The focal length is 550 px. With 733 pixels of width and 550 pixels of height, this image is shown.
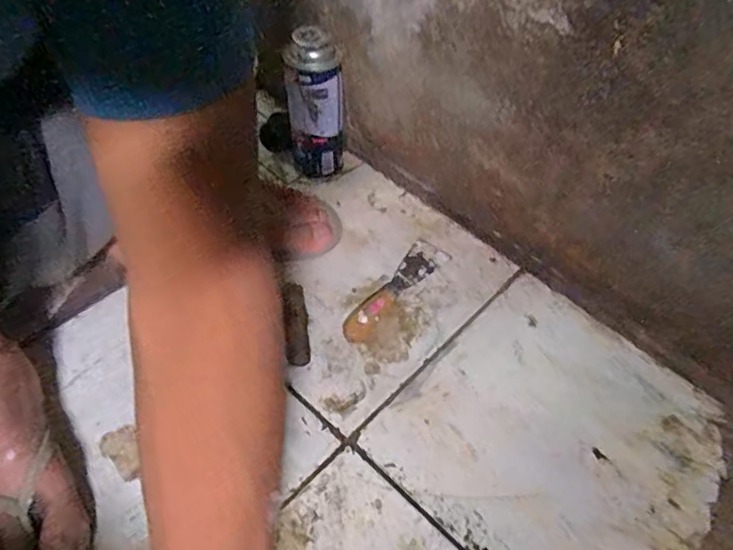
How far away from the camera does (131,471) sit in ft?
1.633

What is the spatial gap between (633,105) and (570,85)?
0.060m

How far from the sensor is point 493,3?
20.16 inches

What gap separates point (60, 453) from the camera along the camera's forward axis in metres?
0.472

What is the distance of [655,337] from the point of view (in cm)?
58.0

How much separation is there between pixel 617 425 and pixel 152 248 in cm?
46.0

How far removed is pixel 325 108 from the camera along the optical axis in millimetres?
669

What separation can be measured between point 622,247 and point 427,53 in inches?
11.59

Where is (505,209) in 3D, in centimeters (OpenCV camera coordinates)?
(16.5, -7.7, 64.1)

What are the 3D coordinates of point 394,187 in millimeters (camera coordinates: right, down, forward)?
(39, -118, 742)

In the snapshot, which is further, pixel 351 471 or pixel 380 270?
pixel 380 270

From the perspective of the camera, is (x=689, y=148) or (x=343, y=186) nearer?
(x=689, y=148)

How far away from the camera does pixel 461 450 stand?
51.2 cm

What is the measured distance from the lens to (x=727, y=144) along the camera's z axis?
41.9 cm

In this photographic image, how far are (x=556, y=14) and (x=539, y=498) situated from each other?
1.404 feet

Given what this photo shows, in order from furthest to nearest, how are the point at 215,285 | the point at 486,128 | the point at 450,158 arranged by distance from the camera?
1. the point at 450,158
2. the point at 486,128
3. the point at 215,285

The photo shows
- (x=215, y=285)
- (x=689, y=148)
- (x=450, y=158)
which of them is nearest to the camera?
(x=215, y=285)

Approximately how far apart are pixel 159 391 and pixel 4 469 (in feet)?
0.823

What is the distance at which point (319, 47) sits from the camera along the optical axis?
0.632m

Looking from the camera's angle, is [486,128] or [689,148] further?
[486,128]

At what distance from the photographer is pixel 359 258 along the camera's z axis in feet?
2.157

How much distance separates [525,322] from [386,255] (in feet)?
0.589

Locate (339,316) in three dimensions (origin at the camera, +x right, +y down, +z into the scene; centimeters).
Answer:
(-2.8, 4.6, 59.6)
